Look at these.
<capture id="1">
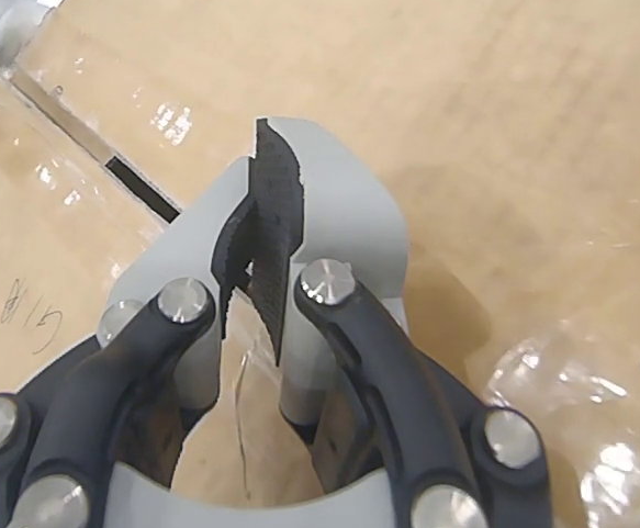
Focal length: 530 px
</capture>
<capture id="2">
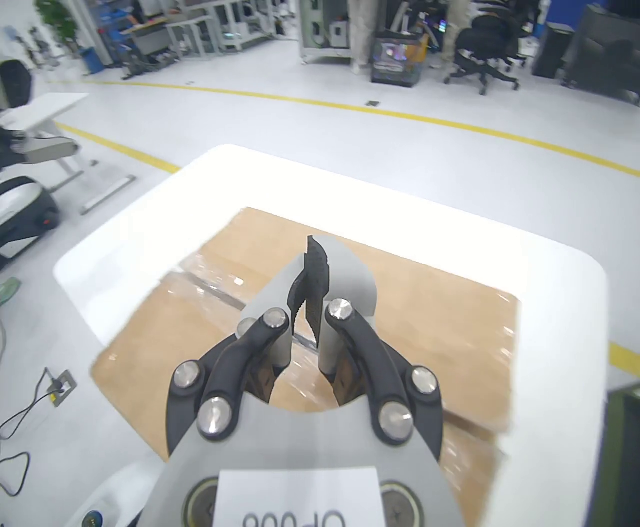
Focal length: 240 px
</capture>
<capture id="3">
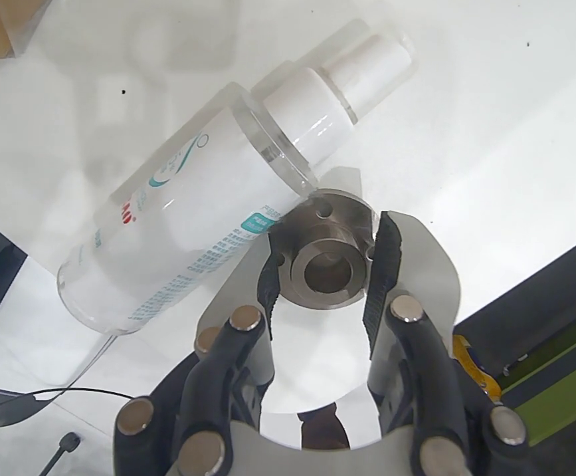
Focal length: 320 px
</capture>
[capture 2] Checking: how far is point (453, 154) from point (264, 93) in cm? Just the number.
212.2

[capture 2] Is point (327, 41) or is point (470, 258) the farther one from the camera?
point (327, 41)

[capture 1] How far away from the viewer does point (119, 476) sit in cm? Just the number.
6.7

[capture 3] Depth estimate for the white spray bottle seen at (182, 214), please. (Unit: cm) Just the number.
10.2

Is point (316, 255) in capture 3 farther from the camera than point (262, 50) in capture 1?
No

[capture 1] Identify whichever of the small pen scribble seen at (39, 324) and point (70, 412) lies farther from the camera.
small pen scribble seen at (39, 324)

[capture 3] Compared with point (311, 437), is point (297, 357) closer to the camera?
Yes

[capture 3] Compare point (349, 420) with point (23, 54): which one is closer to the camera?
point (23, 54)

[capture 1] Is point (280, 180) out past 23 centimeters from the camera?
No

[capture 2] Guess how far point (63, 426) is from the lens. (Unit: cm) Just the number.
85.4

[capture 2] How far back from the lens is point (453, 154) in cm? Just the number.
154.4

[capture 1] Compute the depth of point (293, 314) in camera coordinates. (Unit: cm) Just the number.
9.0

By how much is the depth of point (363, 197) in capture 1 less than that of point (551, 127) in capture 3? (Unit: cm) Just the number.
2.1

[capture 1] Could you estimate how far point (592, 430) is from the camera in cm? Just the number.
10.3

